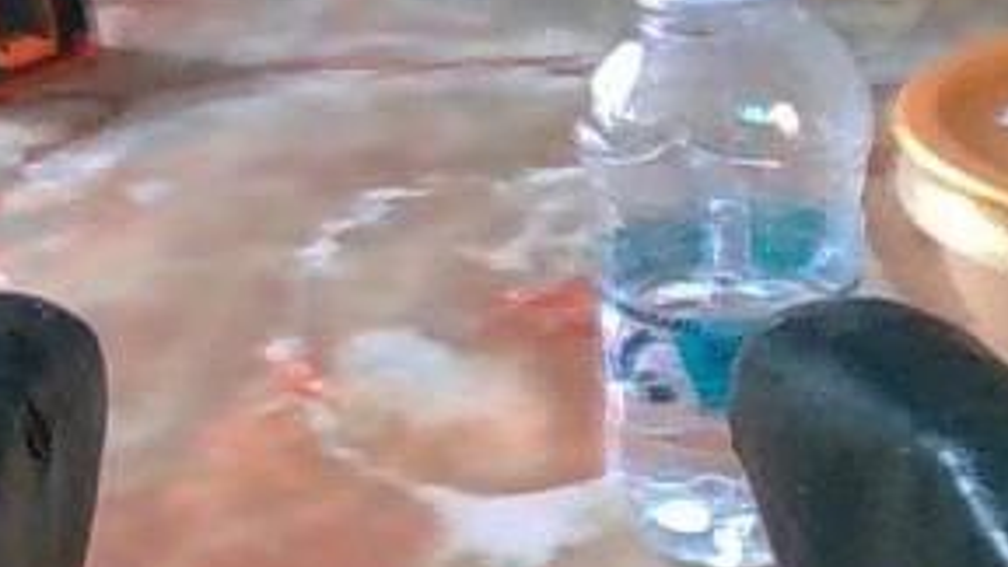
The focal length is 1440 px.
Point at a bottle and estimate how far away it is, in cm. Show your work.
Position in the image: (726, 194)
Opposite edges: (596, 222), (862, 222)
Span in pixels = 862 - 596 = 266 px
True span: about 4.8 cm
Depth = focal length * true span / span in pixels = 1440 * 4.8 / 266 = 26.0 cm
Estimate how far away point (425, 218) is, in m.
0.46
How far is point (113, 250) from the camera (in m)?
0.48
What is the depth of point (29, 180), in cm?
54.9
